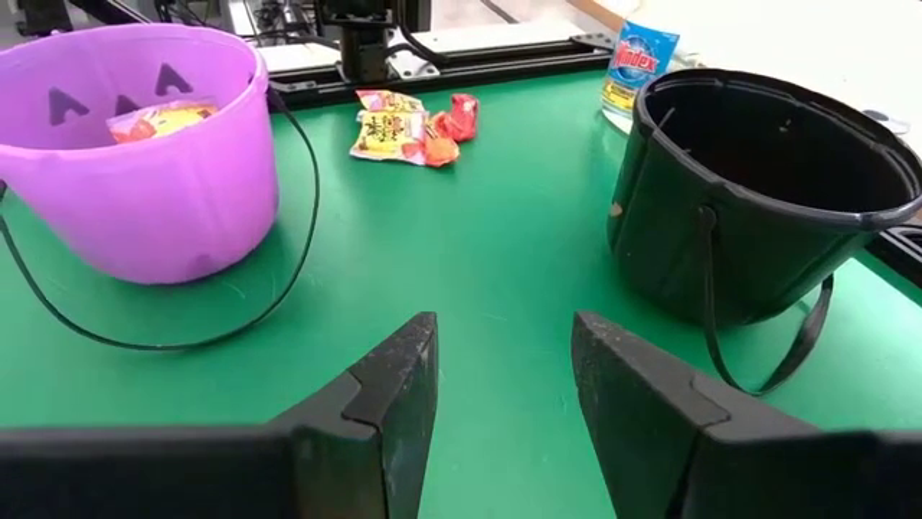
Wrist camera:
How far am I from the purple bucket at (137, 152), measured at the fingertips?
239 mm
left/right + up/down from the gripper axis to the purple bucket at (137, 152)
181 mm to the left and 21 mm up
